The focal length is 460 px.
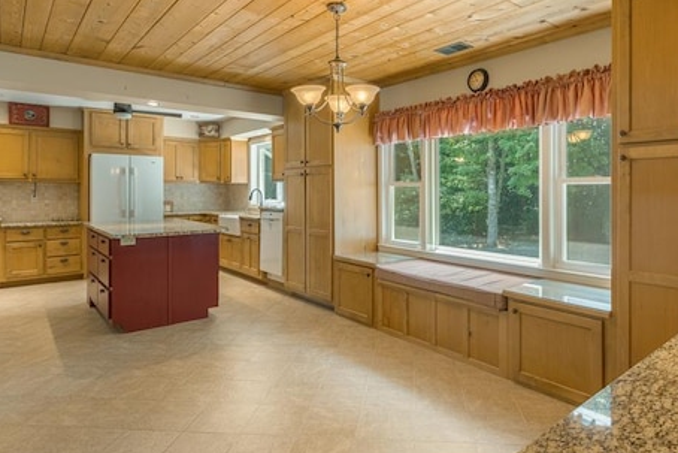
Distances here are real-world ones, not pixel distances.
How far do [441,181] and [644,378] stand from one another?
10.6ft

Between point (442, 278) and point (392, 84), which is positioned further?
point (392, 84)

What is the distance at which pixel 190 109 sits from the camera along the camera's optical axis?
4.83 meters

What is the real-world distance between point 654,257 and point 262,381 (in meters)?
2.44

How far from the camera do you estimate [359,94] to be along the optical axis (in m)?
2.77

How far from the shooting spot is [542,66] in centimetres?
323

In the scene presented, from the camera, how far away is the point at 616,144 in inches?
90.2

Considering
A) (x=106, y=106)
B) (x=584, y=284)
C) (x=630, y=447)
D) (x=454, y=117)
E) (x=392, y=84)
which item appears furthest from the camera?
(x=106, y=106)

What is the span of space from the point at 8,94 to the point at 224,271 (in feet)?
11.5

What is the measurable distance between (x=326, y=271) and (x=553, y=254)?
2281mm

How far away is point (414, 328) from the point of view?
149 inches

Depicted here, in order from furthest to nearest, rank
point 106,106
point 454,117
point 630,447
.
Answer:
1. point 106,106
2. point 454,117
3. point 630,447

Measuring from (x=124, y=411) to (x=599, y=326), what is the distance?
8.88 ft

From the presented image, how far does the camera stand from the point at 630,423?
96 centimetres

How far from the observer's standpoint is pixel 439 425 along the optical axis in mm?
2517

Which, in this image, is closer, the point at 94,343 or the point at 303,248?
the point at 94,343

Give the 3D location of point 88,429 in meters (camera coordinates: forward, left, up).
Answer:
(2.63, 1.29, -1.05)

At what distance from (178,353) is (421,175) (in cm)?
258

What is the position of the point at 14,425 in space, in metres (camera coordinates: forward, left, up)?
(2.70, 1.71, -1.04)

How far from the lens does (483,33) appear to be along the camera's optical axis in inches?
124

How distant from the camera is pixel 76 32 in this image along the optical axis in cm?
340

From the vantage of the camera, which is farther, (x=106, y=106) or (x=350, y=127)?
(x=106, y=106)

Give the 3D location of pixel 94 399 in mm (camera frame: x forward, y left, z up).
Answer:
(2984, 1439, -1020)
